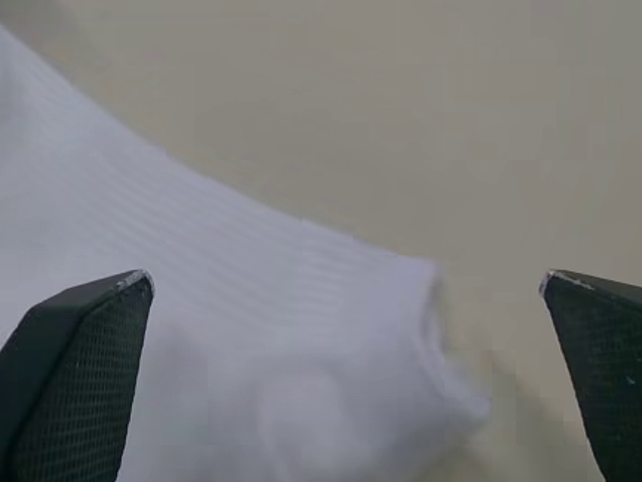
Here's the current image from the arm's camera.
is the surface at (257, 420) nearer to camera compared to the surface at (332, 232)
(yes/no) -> Yes
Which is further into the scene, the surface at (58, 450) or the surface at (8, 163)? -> The surface at (8, 163)
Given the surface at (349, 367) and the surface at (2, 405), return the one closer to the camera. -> The surface at (2, 405)
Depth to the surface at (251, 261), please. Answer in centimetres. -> 15.6 cm
